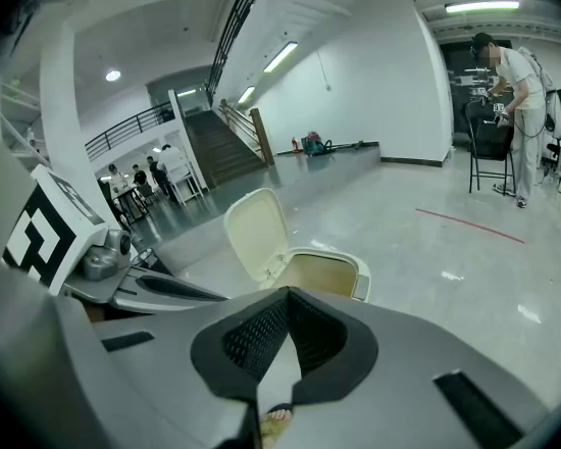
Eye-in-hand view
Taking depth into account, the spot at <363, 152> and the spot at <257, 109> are 2.26 m apart.
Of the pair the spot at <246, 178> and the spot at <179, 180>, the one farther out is the spot at <246, 178>.
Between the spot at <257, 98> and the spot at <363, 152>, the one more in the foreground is the spot at <363, 152>.
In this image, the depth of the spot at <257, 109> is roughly 2.68 m.
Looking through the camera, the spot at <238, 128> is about 4.21 m away.
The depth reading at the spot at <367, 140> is 2.29 m.
